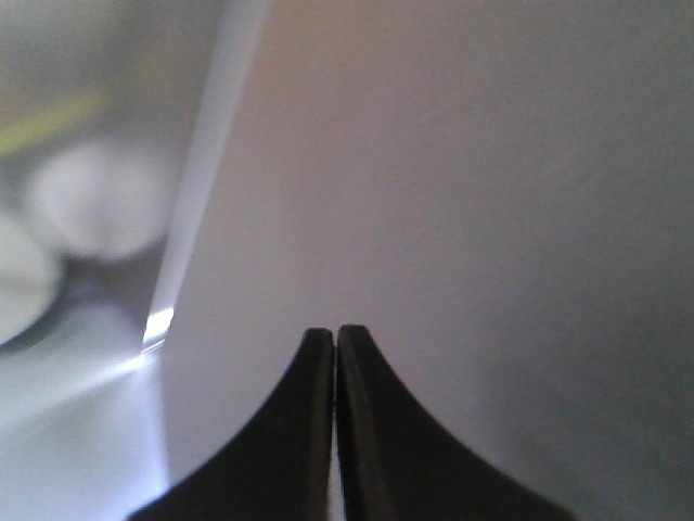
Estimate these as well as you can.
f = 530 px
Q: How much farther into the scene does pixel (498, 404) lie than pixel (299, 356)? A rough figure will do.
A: Approx. 11 centimeters.
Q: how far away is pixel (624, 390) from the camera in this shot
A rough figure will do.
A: Approx. 16 centimeters.
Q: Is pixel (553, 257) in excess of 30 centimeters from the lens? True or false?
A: False.
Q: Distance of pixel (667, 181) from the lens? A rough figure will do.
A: Approx. 15 centimeters.
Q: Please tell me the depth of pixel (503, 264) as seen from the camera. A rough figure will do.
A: Approx. 21 centimeters.
